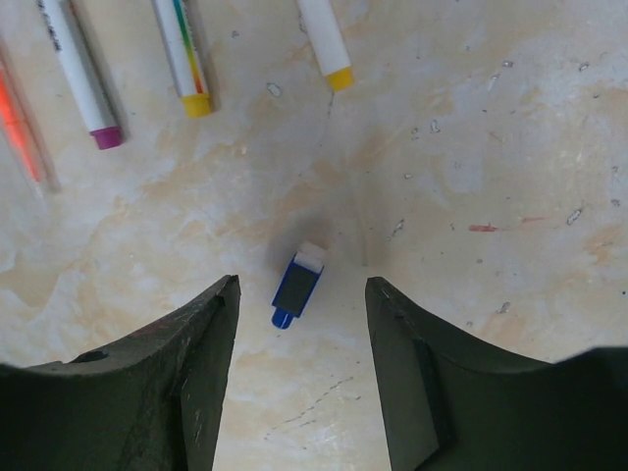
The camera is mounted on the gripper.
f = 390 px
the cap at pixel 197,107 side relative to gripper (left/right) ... left
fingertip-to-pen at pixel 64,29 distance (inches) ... 5
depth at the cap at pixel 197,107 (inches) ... 5
